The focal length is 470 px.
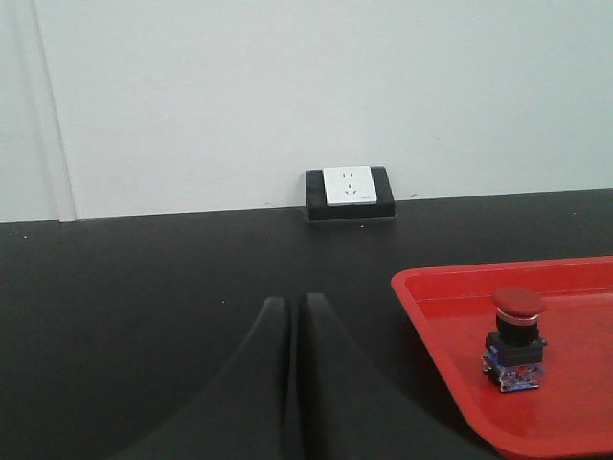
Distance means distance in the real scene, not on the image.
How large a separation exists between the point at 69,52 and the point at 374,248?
59.1 cm

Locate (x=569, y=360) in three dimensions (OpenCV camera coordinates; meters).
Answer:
(0.234, 0.130, 0.410)

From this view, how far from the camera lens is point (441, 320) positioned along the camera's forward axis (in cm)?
47.7

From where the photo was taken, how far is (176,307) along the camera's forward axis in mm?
541

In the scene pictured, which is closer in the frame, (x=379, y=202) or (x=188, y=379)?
(x=188, y=379)

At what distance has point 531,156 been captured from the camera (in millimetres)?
878

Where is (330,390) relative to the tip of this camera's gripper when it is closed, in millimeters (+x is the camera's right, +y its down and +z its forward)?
(5, -1, -45)

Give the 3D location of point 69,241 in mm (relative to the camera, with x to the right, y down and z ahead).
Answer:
(-363, 52, 760)

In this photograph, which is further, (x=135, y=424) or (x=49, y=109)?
(x=49, y=109)

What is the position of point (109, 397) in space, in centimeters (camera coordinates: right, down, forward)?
(-15.7, 15.8, 40.0)

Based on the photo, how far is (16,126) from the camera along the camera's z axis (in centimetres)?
81.6

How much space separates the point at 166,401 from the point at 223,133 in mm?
536

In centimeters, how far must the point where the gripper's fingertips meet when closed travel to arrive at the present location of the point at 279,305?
1.0

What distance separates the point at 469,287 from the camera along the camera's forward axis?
0.52 meters

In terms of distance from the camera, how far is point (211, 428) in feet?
0.21

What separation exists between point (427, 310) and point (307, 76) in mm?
478

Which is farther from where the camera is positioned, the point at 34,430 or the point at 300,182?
the point at 300,182

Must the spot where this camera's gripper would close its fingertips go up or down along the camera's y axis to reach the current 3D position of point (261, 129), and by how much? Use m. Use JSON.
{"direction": "up", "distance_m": 0.172}

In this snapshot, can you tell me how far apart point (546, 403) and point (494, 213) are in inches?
18.75

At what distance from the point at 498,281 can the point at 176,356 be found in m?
0.35

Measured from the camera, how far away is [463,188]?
89.1 centimetres

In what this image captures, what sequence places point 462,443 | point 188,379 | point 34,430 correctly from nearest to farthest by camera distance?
point 462,443
point 34,430
point 188,379

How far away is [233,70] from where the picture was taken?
0.81m

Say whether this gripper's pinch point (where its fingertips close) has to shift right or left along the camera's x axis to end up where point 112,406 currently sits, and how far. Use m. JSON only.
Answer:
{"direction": "left", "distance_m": 0.150}

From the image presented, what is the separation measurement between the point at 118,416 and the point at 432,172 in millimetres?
679

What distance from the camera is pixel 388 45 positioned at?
80.4cm

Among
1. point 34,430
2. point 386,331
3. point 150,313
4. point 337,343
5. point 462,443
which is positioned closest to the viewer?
point 462,443
